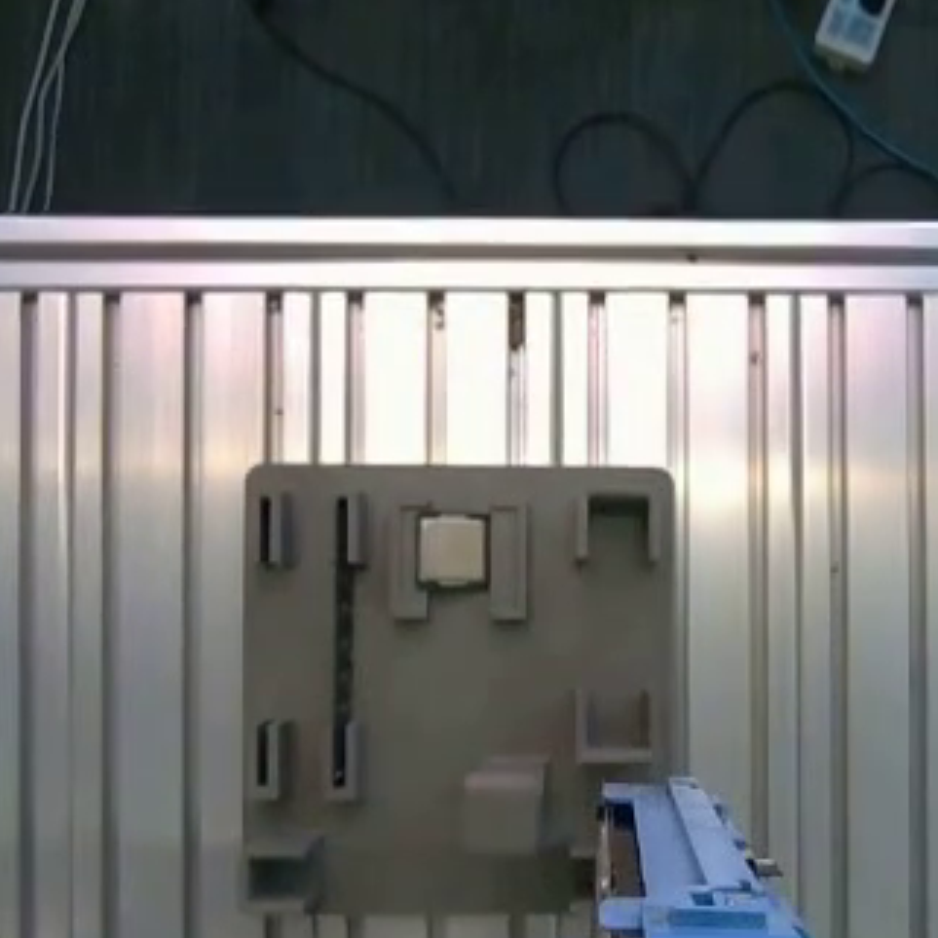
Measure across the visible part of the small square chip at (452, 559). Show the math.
True size ≈ 3.5 cm
Opposite edges: (452, 515), (452, 588)
Size in the image = 588 - 515 = 73 px
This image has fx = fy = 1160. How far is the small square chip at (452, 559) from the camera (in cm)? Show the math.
Distance from the camera = focal length · true size / size in the image = 1160 · 3.5 / 73 = 55.6 cm
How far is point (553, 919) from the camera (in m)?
0.571
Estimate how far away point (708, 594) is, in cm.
57.6
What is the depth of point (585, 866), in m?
0.539
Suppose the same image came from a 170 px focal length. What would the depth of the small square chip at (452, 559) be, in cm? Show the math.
Distance from the camera = focal length · true size / size in the image = 170 · 3.5 / 73 = 8.2 cm
